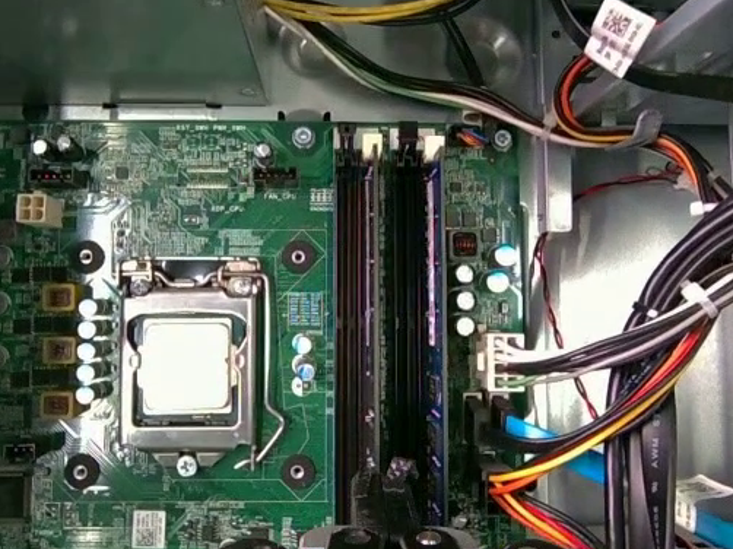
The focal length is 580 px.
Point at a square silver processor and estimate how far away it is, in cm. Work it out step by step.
Location: (190, 381)
Edges: (184, 317), (184, 415)
Apparent span = 415 - 317 = 98 px
Real span ~ 3.3 cm
Depth = focal length * real span / apparent span = 580 * 3.3 / 98 = 19.5 cm
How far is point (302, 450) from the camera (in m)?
0.20
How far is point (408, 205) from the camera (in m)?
0.20
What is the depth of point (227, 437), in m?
0.20
